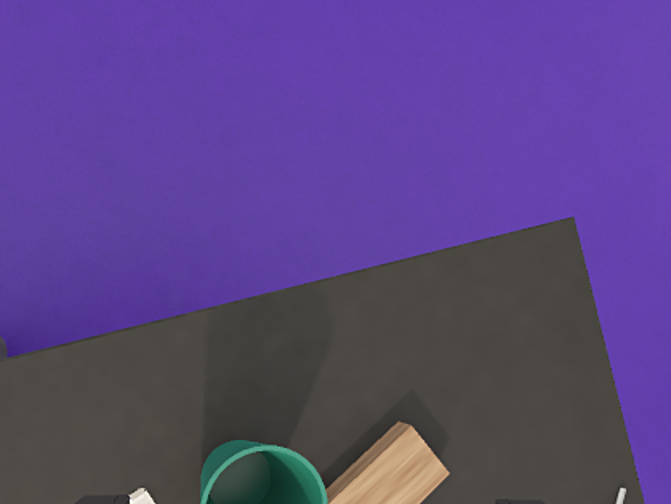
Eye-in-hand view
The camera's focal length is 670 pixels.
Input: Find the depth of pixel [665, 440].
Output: 1.53 m
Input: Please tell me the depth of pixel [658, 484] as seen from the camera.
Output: 1.52 m
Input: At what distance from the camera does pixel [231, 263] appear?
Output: 1.28 m
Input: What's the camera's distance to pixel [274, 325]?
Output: 0.52 m
